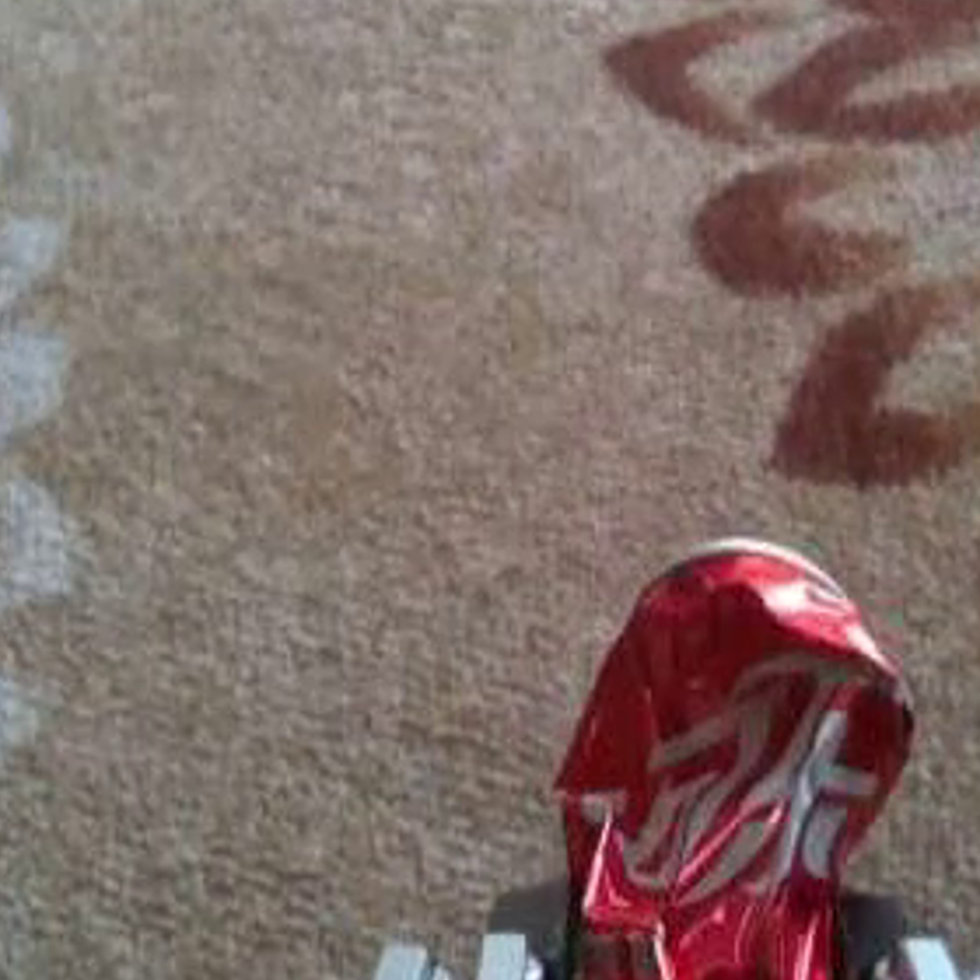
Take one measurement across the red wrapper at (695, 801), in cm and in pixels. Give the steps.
Actual size ≈ 4.6 cm
Edges: (565, 763), (854, 847)
Size in pixels = √((854 − 565)² + (847 − 763)²) = 301 px
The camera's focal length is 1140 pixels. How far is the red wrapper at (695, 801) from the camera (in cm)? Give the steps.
Depth = focal length × actual size / size in pixels = 1140 × 4.6 / 301 = 17.4 cm
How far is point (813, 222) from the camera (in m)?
0.31
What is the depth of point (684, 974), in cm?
16.8
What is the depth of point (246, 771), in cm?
24.7
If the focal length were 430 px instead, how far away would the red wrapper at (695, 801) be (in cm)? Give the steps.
Depth = focal length × actual size / size in pixels = 430 × 4.6 / 301 = 6.6 cm
